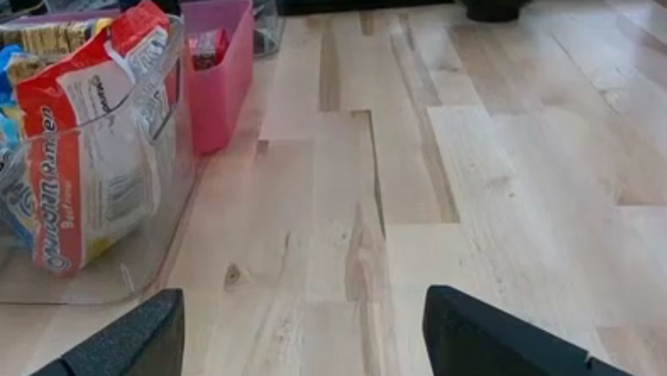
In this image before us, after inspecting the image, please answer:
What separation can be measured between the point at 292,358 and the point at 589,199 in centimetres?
20.8

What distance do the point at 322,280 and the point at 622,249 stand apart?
0.157 m

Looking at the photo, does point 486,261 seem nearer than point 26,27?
Yes

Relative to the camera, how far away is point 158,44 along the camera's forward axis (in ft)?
0.945

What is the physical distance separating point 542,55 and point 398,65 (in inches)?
5.14

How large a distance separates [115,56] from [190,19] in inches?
11.80

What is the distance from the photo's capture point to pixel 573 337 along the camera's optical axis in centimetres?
25.7

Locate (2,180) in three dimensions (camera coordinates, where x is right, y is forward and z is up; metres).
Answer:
(-0.162, 0.248, 0.004)

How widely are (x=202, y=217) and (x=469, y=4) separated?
418 millimetres

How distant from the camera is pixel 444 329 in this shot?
0.099 meters

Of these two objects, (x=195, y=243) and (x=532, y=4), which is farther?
(x=532, y=4)

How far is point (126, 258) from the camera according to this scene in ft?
1.001

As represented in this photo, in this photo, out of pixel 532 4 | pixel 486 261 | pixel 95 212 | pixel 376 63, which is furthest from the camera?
pixel 532 4

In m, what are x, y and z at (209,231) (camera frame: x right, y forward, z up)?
(-0.077, 0.329, -0.027)

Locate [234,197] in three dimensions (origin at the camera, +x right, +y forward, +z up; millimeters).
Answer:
(-66, 359, -6)

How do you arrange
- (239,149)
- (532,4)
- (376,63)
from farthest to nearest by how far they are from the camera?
(532,4) → (376,63) → (239,149)

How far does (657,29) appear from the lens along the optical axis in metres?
0.582

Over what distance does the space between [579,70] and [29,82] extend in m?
0.446

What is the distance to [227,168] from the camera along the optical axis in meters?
0.389

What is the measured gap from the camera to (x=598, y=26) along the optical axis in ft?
1.964

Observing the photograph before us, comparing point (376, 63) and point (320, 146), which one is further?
point (376, 63)

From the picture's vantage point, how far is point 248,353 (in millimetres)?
250

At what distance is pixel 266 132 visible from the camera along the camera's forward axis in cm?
43.2
